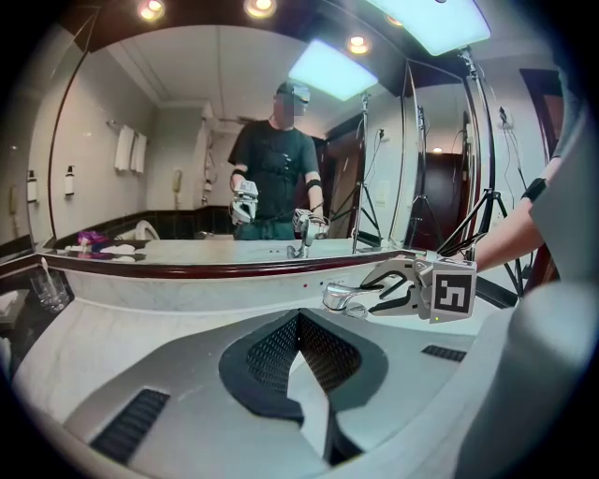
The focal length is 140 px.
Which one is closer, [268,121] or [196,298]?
[196,298]

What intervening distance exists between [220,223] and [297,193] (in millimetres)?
1590

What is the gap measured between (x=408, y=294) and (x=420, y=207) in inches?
29.79

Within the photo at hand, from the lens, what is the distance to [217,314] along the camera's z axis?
0.29 metres

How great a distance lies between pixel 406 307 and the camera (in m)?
0.20

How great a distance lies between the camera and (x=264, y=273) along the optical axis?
0.31 m

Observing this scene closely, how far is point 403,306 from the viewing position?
204 millimetres

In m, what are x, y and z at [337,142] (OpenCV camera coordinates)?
(0.517, -1.210, 1.574)

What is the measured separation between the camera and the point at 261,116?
153.4 cm

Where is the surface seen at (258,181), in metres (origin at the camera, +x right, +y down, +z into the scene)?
(-0.224, -0.325, 0.784)

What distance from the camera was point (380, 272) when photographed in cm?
24.5

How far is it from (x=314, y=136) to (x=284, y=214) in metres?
1.40

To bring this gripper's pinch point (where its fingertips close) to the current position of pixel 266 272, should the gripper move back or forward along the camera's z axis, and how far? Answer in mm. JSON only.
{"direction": "forward", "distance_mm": 204}

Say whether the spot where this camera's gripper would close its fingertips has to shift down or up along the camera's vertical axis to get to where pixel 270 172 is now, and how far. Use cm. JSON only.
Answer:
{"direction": "up", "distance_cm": 43.8}

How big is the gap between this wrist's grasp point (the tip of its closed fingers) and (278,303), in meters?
0.28

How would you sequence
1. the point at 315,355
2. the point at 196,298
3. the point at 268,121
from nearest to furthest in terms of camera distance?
the point at 315,355
the point at 196,298
the point at 268,121

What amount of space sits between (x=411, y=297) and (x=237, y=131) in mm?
2400

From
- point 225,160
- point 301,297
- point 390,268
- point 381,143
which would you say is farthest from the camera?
point 225,160

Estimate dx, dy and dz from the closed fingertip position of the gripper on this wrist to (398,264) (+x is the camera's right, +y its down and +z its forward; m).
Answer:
(0.173, -0.005, 0.109)

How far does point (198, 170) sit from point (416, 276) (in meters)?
1.99

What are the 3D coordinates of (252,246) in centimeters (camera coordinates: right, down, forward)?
(-25.7, 5.4, 79.0)

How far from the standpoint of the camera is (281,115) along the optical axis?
0.67 meters

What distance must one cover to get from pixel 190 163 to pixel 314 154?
4.368 feet

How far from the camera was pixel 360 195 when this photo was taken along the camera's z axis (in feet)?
2.31

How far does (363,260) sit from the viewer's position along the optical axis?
1.446 ft

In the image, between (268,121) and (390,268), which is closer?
(390,268)

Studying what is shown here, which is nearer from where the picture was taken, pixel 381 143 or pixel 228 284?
pixel 228 284
